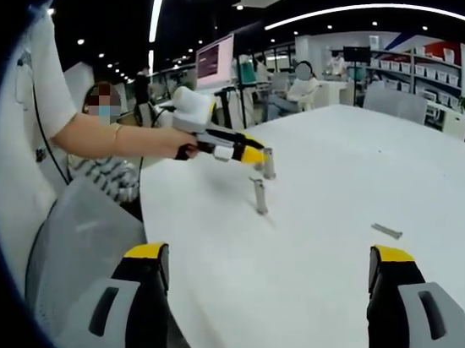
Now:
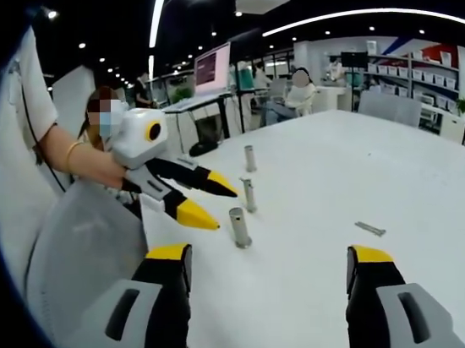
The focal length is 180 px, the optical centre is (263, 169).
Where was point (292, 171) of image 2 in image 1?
[303, 169]
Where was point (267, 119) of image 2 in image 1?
[269, 113]
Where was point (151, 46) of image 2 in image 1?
[151, 40]
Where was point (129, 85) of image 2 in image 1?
[129, 80]
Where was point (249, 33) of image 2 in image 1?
[251, 26]
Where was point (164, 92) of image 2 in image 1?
[164, 87]
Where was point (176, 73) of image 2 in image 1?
[176, 67]
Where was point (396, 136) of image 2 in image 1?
[404, 133]
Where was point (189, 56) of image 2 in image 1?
[190, 50]
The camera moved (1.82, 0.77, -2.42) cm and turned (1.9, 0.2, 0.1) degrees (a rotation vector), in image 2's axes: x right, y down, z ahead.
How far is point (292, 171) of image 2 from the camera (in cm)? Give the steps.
In image 1: (303, 169)
Lens distortion: small
With the camera's turn undone = (303, 169) rotated by (-1.9, -0.2, -0.1) degrees = (302, 175)
Disparity in x = 302 − 292 = 10 px
Pixels from centre = 302 − 263 = 39 px
Depth = (focal length × move right − pixels from centre × move ahead) / disparity = (180 × 1.82 − 39 × (-2.42)) / 10 = (327.6 − (-94.38)) / 10 = 421.98 / 10 = 42.2 cm
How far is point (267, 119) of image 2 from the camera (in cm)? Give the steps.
In image 1: (269, 113)
Lens distortion: small
With the camera's turn undone = (269, 113) rotated by (-1.9, -0.2, -0.1) degrees = (268, 119)
Disparity in x = 268 − 267 = 1 px, too small to triangulate
Depth ≈ 223.5 cm
